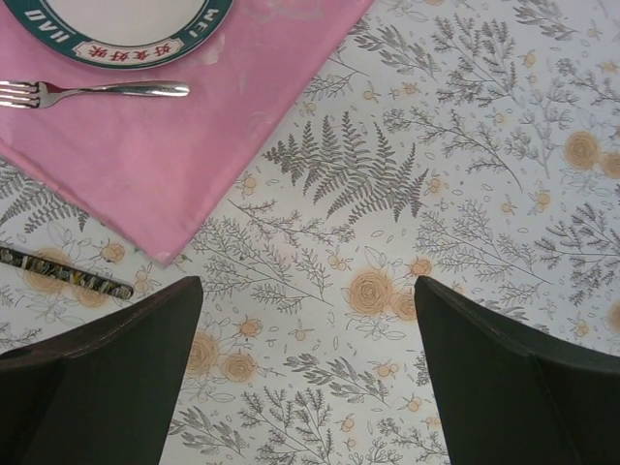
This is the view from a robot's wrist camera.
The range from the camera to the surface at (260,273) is 35.3 centimeters.
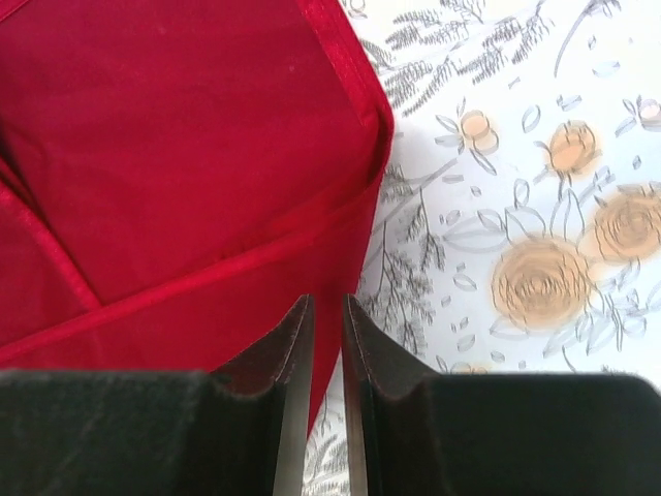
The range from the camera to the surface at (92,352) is 20.6 centimeters.
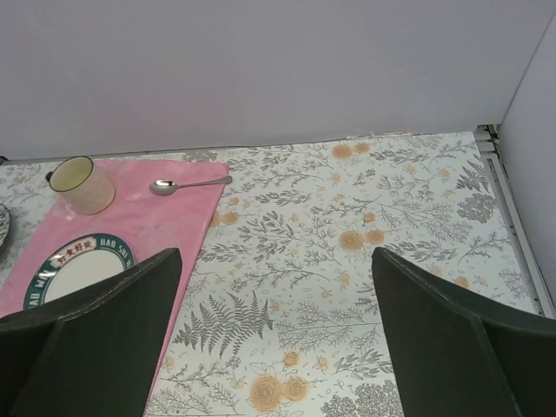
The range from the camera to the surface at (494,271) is 50.4 centimeters.
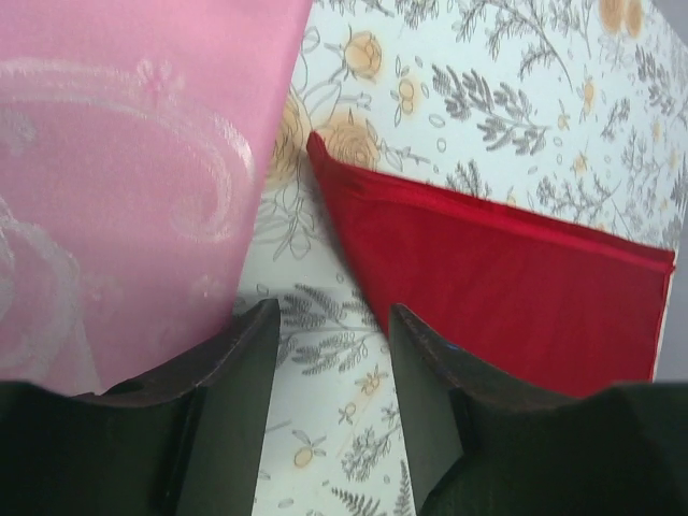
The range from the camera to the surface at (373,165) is 17.4 centimeters.
